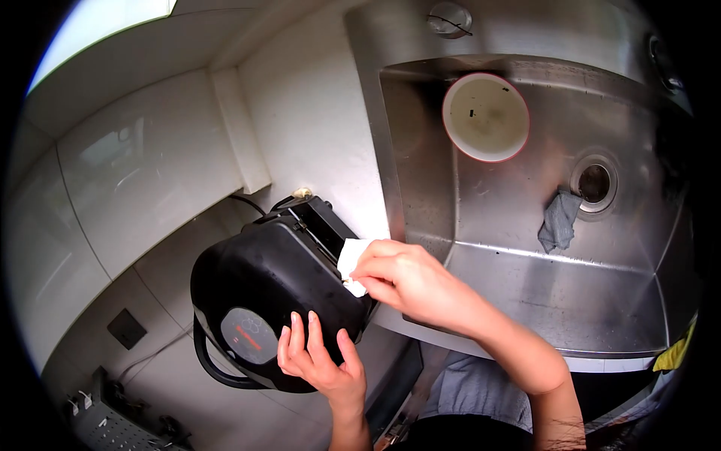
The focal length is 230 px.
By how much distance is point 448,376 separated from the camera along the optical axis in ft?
1.313

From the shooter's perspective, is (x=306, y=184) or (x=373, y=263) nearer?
(x=373, y=263)

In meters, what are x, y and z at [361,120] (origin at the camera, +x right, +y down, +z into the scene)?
(0.006, -0.106, 0.227)

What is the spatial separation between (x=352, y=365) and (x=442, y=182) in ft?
1.029

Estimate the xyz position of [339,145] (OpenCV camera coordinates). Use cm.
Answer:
(-1.9, -9.1, 26.4)

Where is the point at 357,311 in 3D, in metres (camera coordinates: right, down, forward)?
(0.002, 0.108, 0.265)

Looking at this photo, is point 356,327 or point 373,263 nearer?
point 373,263

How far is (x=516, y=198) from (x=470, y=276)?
0.569 feet

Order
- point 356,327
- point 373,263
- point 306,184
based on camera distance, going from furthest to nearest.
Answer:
point 306,184 → point 356,327 → point 373,263

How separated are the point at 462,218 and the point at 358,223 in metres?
0.245

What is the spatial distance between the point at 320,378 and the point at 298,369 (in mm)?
29

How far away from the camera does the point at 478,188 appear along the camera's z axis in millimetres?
387

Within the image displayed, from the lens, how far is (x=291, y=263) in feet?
0.870

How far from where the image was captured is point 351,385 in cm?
23.6

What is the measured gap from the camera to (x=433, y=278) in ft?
0.672

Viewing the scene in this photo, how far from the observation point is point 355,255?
11.03 inches

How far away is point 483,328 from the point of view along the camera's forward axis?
0.611ft

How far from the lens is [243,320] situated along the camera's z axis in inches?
11.31

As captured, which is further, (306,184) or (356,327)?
(306,184)

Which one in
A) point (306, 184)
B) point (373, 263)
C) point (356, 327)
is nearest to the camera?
point (373, 263)

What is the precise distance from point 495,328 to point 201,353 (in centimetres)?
52.9

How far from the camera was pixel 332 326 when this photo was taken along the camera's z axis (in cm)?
26.6

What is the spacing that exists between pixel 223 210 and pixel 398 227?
0.436 m
